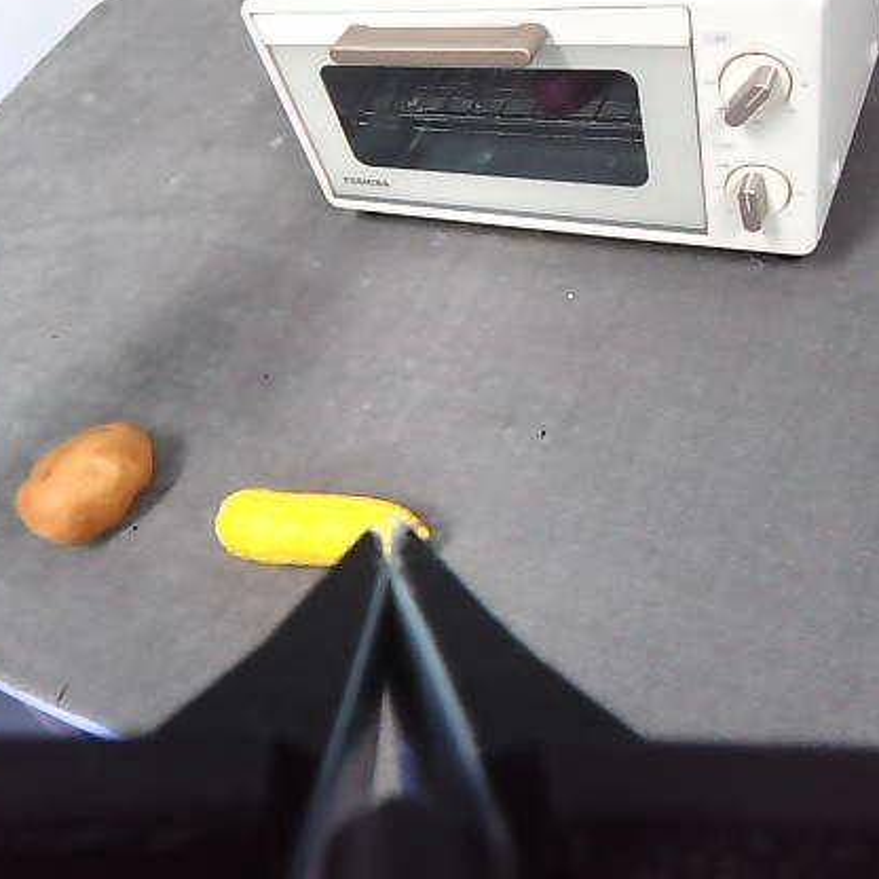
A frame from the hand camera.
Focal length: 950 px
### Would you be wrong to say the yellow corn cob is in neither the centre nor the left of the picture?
yes

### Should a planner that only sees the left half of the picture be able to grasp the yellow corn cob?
yes

